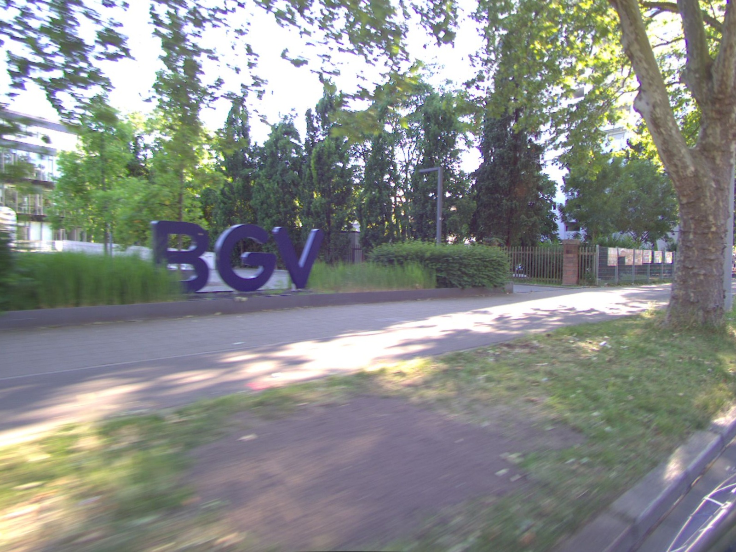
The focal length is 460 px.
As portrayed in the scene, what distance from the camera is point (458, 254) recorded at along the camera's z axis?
576 inches

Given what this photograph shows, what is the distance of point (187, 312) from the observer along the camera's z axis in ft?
29.0

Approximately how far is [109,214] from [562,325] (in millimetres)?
16860

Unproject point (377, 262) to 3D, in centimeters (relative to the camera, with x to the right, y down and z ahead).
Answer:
(29, -38, 1341)

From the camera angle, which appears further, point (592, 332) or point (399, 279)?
point (399, 279)

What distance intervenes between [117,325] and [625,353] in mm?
7939

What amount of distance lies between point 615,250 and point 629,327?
56.0 ft

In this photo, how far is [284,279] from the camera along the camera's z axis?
12.9 meters

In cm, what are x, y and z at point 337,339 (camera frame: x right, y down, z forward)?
(-47, 93, 698)

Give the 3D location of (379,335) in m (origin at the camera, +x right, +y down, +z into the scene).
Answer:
(0.18, 0.93, 7.46)

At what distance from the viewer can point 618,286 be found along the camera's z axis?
20.6 metres

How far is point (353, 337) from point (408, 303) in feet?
16.1

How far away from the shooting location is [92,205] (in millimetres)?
18851

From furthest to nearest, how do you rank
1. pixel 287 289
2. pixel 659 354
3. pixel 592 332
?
pixel 287 289
pixel 592 332
pixel 659 354

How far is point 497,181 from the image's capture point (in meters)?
26.4

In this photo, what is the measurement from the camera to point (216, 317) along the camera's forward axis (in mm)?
8719

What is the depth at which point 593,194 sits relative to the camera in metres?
28.7

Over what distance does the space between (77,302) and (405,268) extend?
28.7ft

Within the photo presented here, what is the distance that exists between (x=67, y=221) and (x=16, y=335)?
16358 millimetres

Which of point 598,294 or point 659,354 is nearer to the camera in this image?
point 659,354

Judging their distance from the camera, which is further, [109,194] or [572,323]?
[109,194]

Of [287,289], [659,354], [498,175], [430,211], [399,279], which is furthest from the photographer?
[498,175]

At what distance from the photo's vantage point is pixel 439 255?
1469 cm
